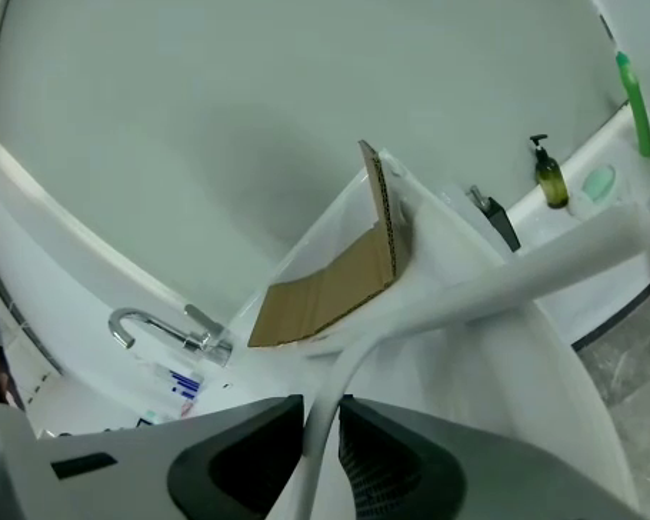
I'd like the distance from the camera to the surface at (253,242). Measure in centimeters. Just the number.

57

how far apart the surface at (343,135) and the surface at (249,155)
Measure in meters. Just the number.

0.21

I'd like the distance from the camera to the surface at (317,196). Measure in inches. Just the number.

19

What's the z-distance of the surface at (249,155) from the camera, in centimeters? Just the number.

45

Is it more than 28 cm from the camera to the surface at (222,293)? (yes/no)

Yes

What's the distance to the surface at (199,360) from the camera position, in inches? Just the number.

23

